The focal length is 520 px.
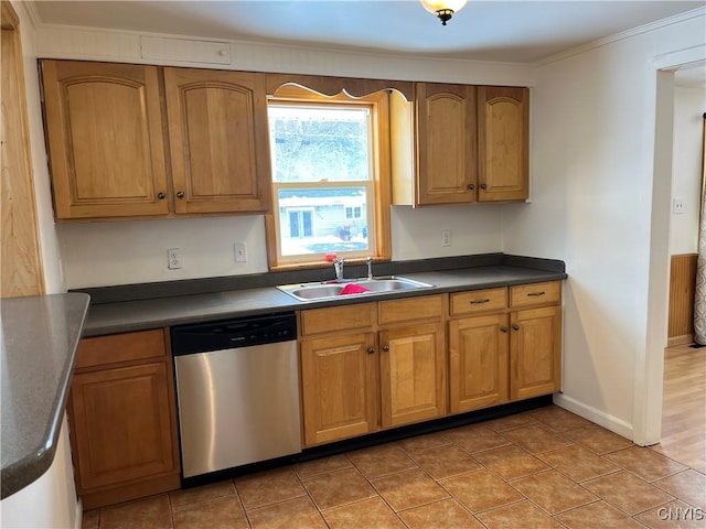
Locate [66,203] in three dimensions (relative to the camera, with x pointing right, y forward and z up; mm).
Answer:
(-1349, 2436, 288)

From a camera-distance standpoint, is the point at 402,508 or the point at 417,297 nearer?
the point at 402,508

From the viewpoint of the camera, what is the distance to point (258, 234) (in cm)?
308

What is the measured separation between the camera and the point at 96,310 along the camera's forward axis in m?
2.59

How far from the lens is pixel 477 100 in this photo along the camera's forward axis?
3277mm

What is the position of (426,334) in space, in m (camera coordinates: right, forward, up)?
(0.42, 2.95, -0.40)

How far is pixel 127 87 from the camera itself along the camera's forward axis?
250 centimetres

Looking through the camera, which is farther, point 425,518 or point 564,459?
point 564,459

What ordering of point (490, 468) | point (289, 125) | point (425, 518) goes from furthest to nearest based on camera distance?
1. point (289, 125)
2. point (490, 468)
3. point (425, 518)

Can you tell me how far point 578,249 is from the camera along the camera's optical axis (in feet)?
10.4

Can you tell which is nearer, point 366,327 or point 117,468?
point 117,468

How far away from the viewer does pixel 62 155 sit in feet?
7.90

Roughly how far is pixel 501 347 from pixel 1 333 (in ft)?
8.64

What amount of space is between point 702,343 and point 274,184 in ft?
12.9

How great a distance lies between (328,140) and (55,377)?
102 inches

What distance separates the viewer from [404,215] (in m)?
3.49

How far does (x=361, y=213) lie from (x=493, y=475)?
176 centimetres

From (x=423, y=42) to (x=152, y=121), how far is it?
58.4 inches

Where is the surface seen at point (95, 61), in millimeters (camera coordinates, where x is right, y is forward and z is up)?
(-1216, 2441, 961)

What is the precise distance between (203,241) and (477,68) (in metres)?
2.00

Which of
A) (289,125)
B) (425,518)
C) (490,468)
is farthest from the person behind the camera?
(289,125)

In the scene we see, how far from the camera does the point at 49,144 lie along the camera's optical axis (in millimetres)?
2383

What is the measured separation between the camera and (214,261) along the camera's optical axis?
300 cm
